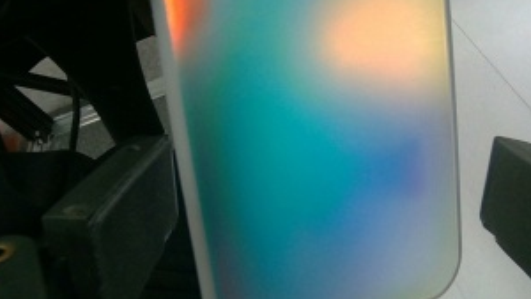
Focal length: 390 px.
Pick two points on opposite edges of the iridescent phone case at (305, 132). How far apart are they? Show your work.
Real size ≈ 5.9 cm
Edge pixels: (175, 141), (454, 122)
Apparent size = √((454 − 175)² + (141 − 122)²) = 280 px
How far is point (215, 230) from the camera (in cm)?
7.2
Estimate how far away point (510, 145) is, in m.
0.09
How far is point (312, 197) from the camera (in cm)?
7.7
